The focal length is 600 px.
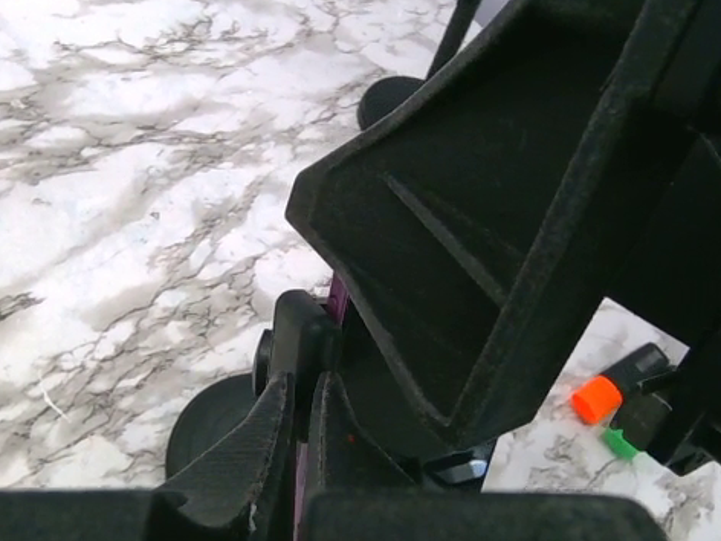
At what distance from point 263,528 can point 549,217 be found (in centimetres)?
5.3

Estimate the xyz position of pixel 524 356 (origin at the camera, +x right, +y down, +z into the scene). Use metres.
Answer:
(0.022, 0.012, 0.083)

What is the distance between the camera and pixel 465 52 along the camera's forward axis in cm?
9.5

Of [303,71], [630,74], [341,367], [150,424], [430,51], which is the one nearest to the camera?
[630,74]

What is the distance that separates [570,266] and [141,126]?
479 millimetres

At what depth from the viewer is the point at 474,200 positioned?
10.1cm

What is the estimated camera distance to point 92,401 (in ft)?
1.156

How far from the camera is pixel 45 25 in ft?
1.740

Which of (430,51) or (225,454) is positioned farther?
(430,51)

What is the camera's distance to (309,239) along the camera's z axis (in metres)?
0.136

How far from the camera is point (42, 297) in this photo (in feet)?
1.253

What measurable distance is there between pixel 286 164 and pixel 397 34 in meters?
0.254

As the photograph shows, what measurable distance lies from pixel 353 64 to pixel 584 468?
432 mm

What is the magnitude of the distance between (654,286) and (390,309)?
0.087 metres

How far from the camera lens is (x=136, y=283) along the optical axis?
1.335 feet

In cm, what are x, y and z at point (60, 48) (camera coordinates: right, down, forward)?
(-26.1, -19.3, 51.9)

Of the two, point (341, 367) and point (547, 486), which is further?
point (547, 486)

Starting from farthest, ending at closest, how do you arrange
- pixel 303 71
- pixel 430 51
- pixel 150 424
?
pixel 430 51 → pixel 303 71 → pixel 150 424

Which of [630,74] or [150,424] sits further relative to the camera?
[150,424]

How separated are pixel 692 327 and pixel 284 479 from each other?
0.368 feet

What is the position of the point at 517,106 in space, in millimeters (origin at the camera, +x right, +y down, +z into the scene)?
(24, -25, 94)

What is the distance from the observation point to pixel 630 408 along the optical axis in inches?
3.56

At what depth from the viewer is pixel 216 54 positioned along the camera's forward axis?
0.570 metres
